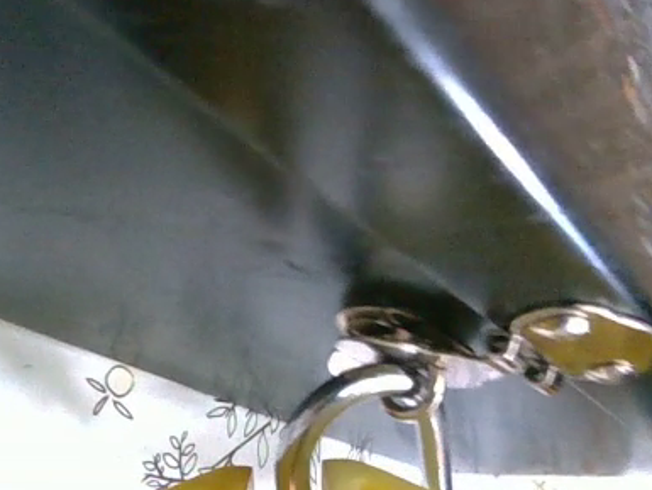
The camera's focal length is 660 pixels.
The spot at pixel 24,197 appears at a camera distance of 6.3 centimeters.
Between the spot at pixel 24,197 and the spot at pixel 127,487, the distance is 6.7 centimeters.
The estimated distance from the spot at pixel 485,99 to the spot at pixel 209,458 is 10.1 centimeters.
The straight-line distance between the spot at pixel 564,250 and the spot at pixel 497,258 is 0.6 centimeters.
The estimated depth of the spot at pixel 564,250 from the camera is 6.4 centimeters.
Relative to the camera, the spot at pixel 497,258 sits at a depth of 6.6 centimeters.
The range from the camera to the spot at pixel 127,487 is 11.1 centimeters.
